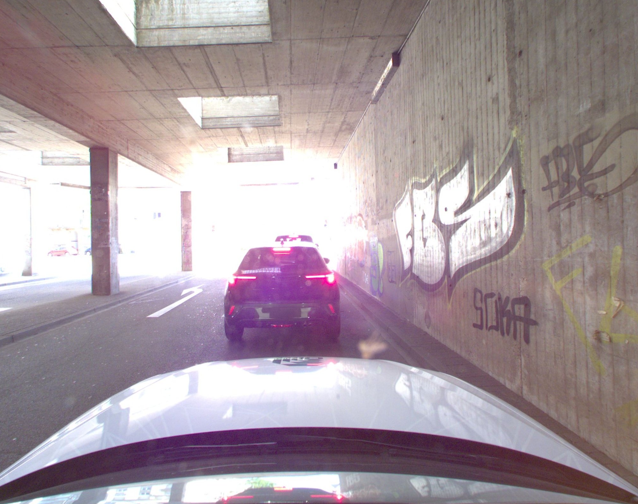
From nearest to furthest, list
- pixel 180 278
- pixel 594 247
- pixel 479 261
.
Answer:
pixel 594 247, pixel 479 261, pixel 180 278

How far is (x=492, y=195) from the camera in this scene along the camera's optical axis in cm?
326

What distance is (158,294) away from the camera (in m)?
8.72

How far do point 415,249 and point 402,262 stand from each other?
0.66 m

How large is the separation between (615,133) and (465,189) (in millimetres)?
1678

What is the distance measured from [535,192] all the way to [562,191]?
281mm

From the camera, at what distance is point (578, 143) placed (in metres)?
2.34

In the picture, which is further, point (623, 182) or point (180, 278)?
point (180, 278)

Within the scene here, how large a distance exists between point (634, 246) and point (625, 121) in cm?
75

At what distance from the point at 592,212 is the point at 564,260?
404 millimetres

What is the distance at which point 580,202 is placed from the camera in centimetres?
235

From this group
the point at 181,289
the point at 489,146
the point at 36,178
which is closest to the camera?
the point at 489,146

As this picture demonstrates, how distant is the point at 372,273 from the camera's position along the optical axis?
26.7 ft

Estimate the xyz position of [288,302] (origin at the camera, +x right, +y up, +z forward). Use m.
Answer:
(-0.45, -0.69, 4.29)

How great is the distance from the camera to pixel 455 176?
3967 millimetres

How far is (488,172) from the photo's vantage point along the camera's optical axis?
334cm

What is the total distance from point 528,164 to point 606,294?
3.91ft

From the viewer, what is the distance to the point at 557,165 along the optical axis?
2.50m

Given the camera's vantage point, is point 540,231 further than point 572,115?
Yes

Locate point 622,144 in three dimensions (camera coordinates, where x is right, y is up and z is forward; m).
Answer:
(1.87, 0.66, 2.06)

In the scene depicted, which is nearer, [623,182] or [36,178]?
[623,182]

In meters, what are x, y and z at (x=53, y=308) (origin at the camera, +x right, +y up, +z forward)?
(-5.93, -1.23, 6.44)

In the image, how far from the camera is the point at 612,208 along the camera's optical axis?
2138 mm
